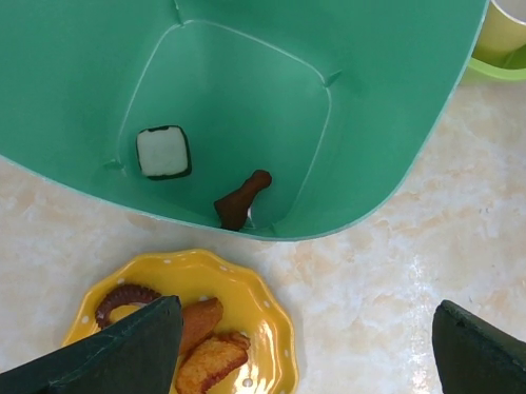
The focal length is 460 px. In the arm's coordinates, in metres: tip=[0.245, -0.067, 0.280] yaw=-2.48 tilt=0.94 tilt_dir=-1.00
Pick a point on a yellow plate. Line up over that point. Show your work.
Yellow plate: at (191, 274)
Going straight down, the gripper lands at: (265, 293)
Error right in the picture ≈ -0.064 m
Error up in the picture ≈ 0.016 m
Picture right, in the arm's axes = (cos(yaw), sin(yaw)) = (cos(-2.48), sin(-2.48)) = (-0.789, -0.614)
Picture up, in the arm's axes = (-sin(yaw), cos(yaw)) = (0.614, -0.789)
Move = error right × picture right + error up × picture up = -0.064 × (-0.789, -0.614) + 0.016 × (0.614, -0.789) = (0.060, 0.027) m
Target = tip + move = (0.245, -0.067) + (0.060, 0.027) = (0.305, -0.040) m
Length of the move = √(0.060² + 0.027²) = 0.066 m
Already lined up (within 0.02 m)? 0.066 ≥ 0.02, so no
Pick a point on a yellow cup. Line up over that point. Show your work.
Yellow cup: at (513, 36)
Going straight down, the gripper lands at: (265, 293)
Error right in the picture ≈ 0.197 m
Error up in the picture ≈ 0.210 m
Picture right, in the arm's axes = (cos(yaw), sin(yaw)) = (cos(-2.48), sin(-2.48)) = (-0.789, -0.614)
Picture up, in the arm's axes = (-sin(yaw), cos(yaw)) = (0.614, -0.789)
Move = error right × picture right + error up × picture up = 0.197 × (-0.789, -0.614) + 0.210 × (0.614, -0.789) = (-0.026, -0.287) m
Target = tip + move = (0.245, -0.067) + (-0.026, -0.287) = (0.219, -0.354) m
Length of the move = √((-0.026)² + (-0.287)²) = 0.288 m
Already lined up (within 0.02 m)? 0.288 ≥ 0.02, so no
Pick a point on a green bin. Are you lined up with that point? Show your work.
Green bin: at (303, 86)
Going straight down, the gripper lands at: (265, 293)
Error right in the picture ≈ 0.033 m
Error up in the picture ≈ 0.189 m
Picture right, in the arm's axes = (cos(yaw), sin(yaw)) = (cos(-2.48), sin(-2.48)) = (-0.789, -0.614)
Picture up, in the arm's axes = (-sin(yaw), cos(yaw)) = (0.614, -0.789)
Move = error right × picture right + error up × picture up = 0.033 × (-0.789, -0.614) + 0.189 × (0.614, -0.789) = (0.090, -0.169) m
Target = tip + move = (0.245, -0.067) + (0.090, -0.169) = (0.335, -0.236) m
Length of the move = √(0.090² + (-0.169)²) = 0.191 m
Lined up (within 0.02 m)? 0.191 ≥ 0.02, so no
